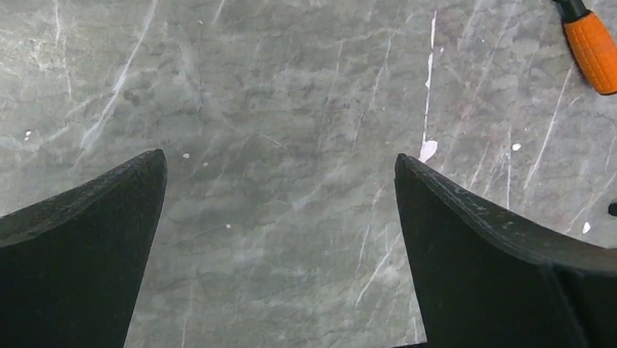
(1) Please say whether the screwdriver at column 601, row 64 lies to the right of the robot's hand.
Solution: Yes.
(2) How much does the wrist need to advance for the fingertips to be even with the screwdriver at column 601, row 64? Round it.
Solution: 15 cm forward.
